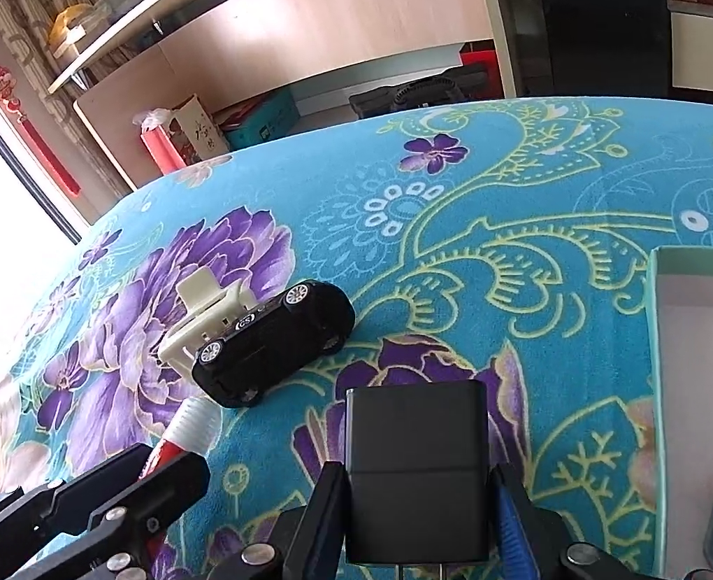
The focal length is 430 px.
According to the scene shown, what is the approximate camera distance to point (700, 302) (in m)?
0.13

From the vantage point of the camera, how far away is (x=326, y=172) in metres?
0.29

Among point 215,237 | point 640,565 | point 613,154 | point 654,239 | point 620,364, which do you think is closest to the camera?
point 640,565

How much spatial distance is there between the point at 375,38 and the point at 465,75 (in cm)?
32.1

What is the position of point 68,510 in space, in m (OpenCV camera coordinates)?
(-0.111, 0.073, 0.116)

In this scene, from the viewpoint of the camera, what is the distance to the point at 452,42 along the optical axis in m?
1.13

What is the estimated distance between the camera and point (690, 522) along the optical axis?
0.08 m

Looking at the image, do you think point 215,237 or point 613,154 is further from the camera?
point 215,237

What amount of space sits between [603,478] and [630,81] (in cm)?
115.1

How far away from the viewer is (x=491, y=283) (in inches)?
7.02

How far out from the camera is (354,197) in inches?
10.06

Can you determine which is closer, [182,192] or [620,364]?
[620,364]

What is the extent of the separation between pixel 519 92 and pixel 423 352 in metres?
0.90

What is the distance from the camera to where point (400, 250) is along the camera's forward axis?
21.0 cm

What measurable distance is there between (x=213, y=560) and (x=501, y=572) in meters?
0.11

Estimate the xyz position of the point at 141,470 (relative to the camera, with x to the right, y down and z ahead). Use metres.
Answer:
(-0.092, 0.070, 0.151)

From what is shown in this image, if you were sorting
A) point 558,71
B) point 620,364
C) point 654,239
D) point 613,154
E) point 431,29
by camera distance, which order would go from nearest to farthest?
1. point 620,364
2. point 654,239
3. point 613,154
4. point 558,71
5. point 431,29

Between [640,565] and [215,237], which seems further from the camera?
[215,237]

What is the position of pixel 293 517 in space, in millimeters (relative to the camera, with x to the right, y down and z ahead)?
(-16, 51, 88)

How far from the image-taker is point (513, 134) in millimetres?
241

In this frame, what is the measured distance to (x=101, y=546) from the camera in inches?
3.32

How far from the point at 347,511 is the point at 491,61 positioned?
1.34 metres

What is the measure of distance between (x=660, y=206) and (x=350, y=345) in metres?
0.16
